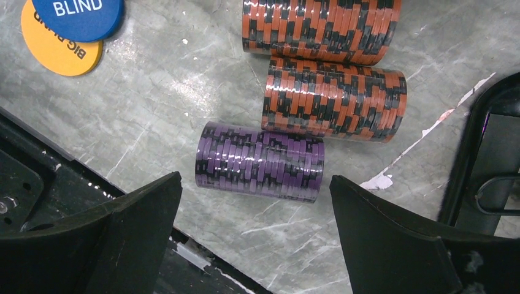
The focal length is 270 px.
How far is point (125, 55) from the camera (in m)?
0.163
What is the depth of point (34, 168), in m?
0.188
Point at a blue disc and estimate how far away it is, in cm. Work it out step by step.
Pixel: (83, 21)
Edges: (43, 21), (120, 21)
Apparent size = 120 - 43 = 77 px
Physical size ~ 4.2 cm
Distance from the camera = focal length * physical size / apparent size = 270 * 4.2 / 77 = 14.7 cm
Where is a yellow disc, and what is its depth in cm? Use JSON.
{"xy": [69, 57], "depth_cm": 16.2}
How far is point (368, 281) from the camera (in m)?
0.094
